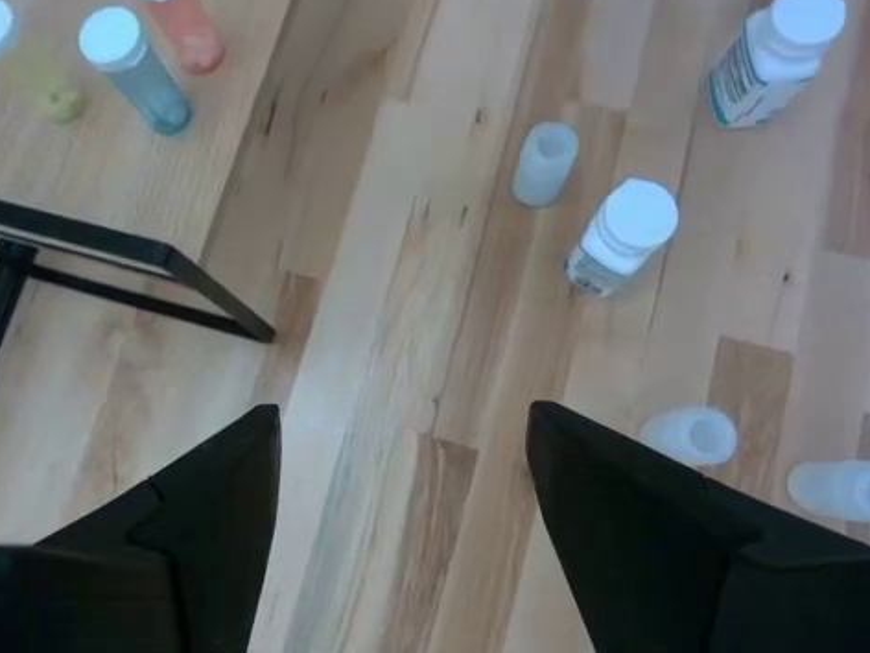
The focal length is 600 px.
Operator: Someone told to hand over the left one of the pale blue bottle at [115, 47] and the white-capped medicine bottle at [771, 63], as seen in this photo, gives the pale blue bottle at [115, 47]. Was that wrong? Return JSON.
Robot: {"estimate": "no"}
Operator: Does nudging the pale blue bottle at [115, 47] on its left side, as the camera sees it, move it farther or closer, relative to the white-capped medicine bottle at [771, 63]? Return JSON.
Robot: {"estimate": "closer"}
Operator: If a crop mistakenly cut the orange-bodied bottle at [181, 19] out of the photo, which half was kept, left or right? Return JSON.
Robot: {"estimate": "right"}
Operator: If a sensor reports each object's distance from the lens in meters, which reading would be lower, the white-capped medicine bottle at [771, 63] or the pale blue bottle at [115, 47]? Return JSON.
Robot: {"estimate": "the pale blue bottle"}
